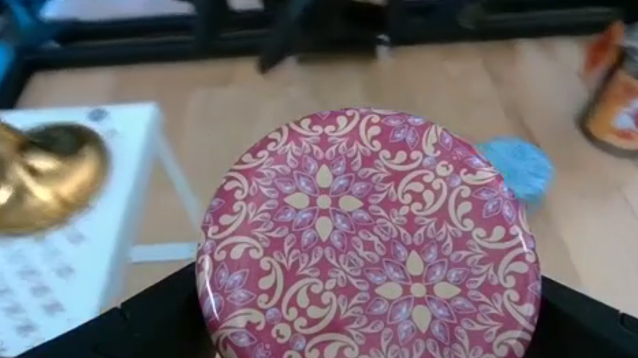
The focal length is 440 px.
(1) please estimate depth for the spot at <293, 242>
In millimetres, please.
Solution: 80 millimetres
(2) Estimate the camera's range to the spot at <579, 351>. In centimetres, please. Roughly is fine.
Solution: 7 centimetres
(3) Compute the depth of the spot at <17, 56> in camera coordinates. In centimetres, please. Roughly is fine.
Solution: 53 centimetres
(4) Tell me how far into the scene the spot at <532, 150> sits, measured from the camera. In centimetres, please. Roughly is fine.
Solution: 37 centimetres
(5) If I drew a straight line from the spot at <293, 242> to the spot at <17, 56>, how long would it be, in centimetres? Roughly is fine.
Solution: 60 centimetres
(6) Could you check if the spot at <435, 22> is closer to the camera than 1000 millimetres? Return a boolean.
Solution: True
